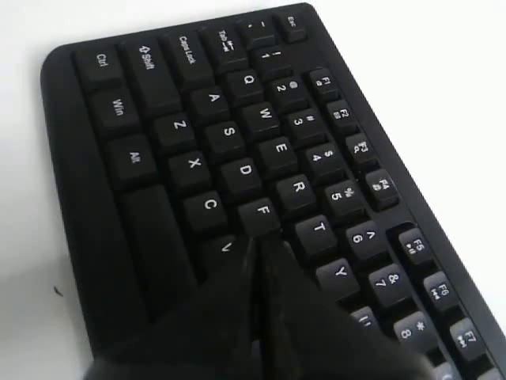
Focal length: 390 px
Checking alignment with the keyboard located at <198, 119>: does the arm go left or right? left
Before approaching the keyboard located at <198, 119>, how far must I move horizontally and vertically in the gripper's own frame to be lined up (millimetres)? 24 millimetres left; 37 millimetres up
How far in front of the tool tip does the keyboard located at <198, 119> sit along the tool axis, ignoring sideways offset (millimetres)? 65 millimetres
